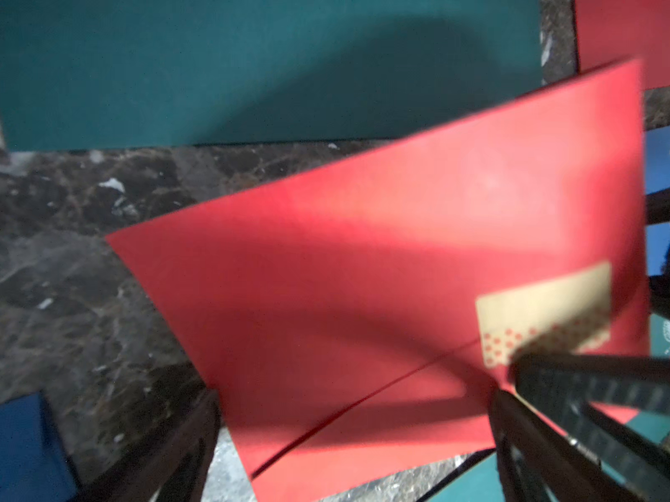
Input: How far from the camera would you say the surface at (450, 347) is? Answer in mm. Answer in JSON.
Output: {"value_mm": 92}
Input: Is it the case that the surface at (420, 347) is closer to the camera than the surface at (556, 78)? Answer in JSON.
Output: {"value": true}
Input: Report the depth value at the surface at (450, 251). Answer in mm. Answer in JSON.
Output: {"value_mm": 83}
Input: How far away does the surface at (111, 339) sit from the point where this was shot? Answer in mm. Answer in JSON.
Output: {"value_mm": 88}
